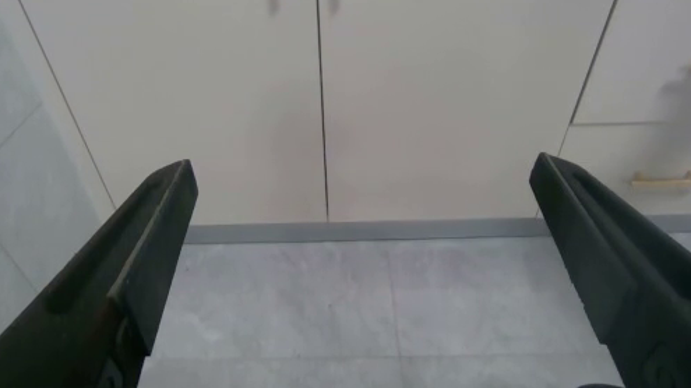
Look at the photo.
the point at [349, 232] distance from viewpoint:
97.3 cm
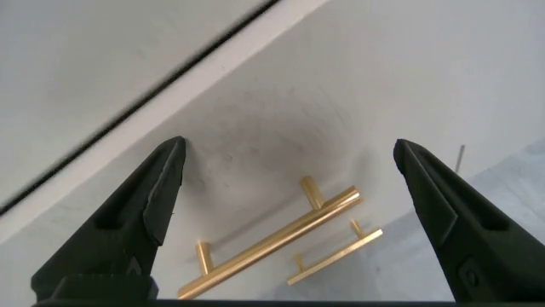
the point at [395, 287] distance from viewpoint:
50.4 cm
